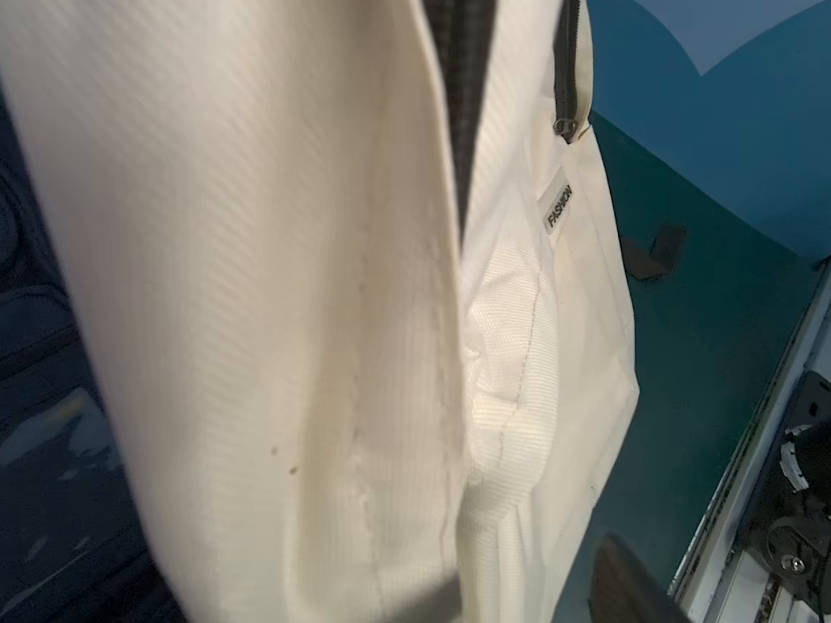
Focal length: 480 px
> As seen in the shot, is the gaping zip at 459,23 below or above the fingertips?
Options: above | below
above
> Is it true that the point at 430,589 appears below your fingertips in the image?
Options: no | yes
yes
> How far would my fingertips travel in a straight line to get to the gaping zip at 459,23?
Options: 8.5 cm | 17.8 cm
8.5 cm
